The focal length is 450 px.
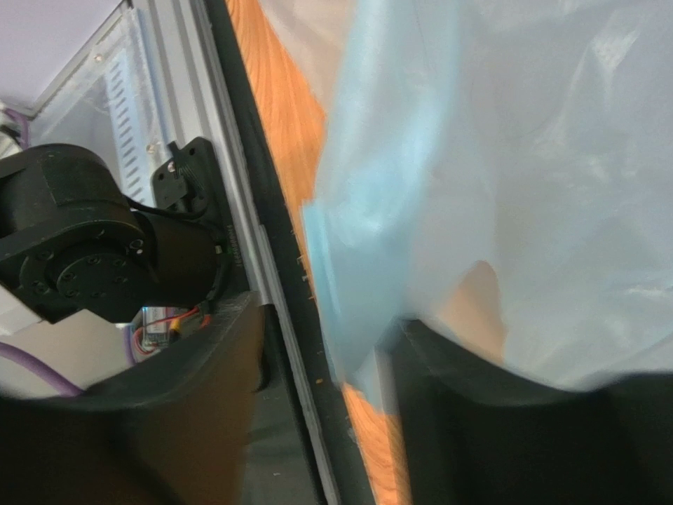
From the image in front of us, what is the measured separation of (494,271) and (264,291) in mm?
152

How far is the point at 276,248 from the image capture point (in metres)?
0.318

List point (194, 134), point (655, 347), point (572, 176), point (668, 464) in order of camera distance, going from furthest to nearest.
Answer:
point (194, 134) → point (572, 176) → point (655, 347) → point (668, 464)

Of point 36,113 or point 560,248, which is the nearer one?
point 560,248

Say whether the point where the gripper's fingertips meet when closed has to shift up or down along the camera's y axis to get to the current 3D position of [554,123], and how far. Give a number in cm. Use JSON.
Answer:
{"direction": "up", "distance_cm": 8.0}

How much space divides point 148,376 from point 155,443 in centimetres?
2.2

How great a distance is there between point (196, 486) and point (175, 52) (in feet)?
1.330

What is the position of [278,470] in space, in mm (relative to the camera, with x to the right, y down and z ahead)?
(-37, 140, 287)

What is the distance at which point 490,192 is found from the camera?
9.19 inches

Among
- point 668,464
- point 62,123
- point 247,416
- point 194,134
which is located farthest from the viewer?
point 62,123

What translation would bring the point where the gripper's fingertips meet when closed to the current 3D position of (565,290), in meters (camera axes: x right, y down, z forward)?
(0.112, 0.001, 0.064)

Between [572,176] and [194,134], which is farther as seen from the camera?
[194,134]

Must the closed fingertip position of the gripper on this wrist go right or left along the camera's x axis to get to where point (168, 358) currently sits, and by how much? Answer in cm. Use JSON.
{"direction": "left", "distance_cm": 2.9}

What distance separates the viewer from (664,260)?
0.195 meters

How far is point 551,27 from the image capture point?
0.231 m

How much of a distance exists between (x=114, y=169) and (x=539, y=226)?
0.382 m

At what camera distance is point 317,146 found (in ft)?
0.992

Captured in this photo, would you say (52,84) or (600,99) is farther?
(52,84)

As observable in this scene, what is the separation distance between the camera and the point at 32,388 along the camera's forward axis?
47.5cm

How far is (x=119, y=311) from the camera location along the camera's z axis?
255 millimetres

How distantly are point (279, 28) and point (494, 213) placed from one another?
0.713ft

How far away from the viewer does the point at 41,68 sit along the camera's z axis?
1.625 ft

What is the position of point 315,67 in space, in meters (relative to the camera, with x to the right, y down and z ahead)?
(-0.015, -0.128, 0.311)

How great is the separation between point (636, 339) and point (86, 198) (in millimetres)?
265

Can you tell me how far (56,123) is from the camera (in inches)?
19.81

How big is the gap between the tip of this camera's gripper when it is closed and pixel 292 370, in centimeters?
16.1

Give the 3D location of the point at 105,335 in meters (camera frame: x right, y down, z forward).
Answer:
(-0.211, 0.076, 0.404)
